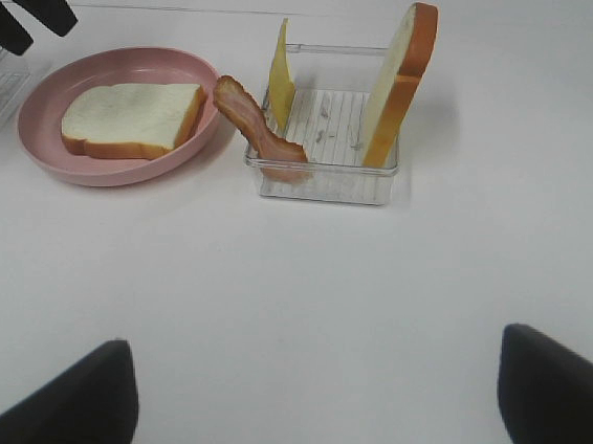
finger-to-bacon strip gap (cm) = 35
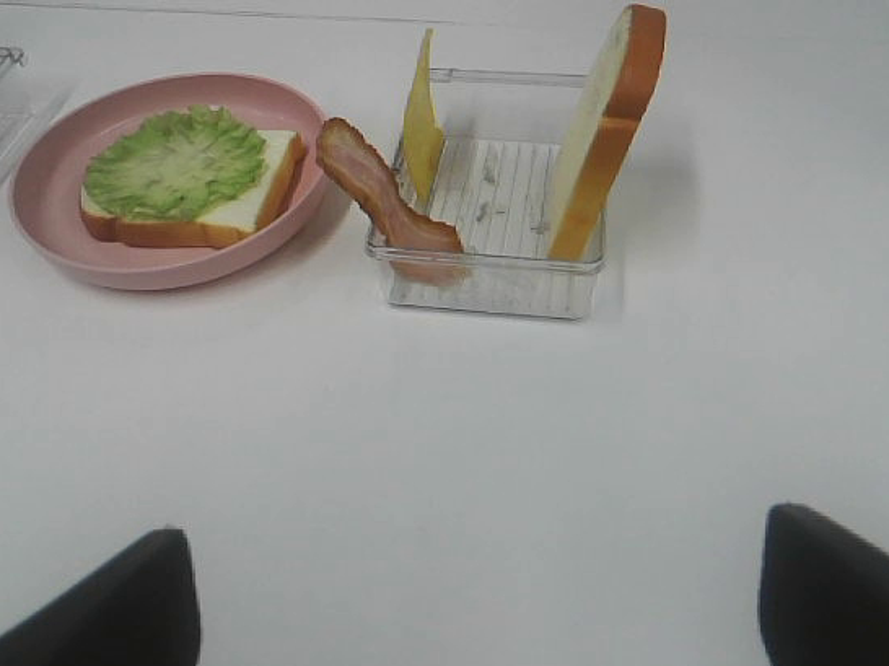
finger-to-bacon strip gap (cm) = 35
